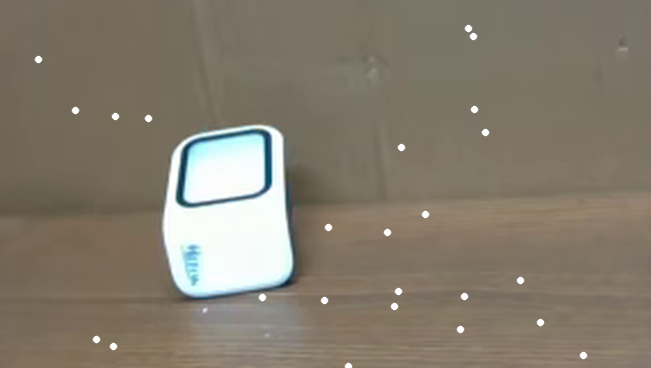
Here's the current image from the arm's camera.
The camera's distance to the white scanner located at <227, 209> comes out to 53 cm.
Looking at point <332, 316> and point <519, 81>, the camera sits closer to point <332, 316>.
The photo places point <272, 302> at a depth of 52 cm.
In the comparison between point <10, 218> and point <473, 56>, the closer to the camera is point <473, 56>.
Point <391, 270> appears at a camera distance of 53 cm.
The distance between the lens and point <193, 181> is 56 cm.
